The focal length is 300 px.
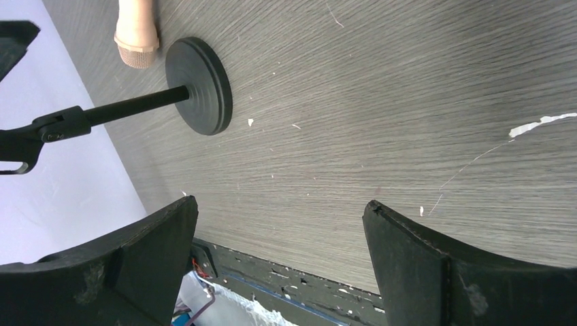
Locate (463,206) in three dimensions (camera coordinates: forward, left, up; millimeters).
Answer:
(190, -116, -26)

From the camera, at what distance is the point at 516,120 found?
0.15 m

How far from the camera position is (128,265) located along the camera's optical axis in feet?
0.27

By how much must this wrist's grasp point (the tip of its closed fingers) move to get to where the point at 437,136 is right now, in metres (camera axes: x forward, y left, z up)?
(0.035, -0.099, 0.037)

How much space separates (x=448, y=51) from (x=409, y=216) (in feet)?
0.39

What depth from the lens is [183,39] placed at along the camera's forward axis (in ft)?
1.04

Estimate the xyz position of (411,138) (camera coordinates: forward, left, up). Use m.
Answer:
(0.196, -0.085, 0.019)

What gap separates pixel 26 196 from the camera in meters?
0.69

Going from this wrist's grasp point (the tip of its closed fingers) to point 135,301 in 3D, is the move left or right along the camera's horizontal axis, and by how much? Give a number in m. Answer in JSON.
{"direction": "left", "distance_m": 0.042}

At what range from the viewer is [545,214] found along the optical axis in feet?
0.53

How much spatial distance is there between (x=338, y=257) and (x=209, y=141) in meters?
0.22

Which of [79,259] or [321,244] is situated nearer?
[79,259]

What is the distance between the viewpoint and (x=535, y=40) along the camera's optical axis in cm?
13.5

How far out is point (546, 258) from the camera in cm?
16.9

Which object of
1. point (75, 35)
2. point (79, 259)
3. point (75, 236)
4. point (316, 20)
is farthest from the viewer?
point (75, 236)

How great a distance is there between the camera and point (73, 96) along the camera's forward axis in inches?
29.94

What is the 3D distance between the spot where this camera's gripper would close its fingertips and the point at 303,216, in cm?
17.0

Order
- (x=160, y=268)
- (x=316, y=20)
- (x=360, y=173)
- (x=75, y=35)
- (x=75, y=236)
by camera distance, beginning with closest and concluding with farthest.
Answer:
(x=160, y=268) < (x=316, y=20) < (x=360, y=173) < (x=75, y=35) < (x=75, y=236)

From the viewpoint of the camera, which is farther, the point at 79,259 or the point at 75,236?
the point at 75,236

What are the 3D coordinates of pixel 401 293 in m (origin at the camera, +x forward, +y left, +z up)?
(0.099, -0.040, -0.043)

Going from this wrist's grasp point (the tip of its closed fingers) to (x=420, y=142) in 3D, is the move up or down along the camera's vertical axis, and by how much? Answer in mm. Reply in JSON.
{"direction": "up", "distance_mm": 34}

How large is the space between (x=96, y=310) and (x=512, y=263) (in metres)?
0.10

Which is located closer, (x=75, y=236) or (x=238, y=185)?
(x=238, y=185)

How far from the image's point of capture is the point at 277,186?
0.32 meters

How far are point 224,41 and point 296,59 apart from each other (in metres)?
0.09

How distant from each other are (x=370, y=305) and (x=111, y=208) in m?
0.77

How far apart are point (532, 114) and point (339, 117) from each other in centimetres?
11.8
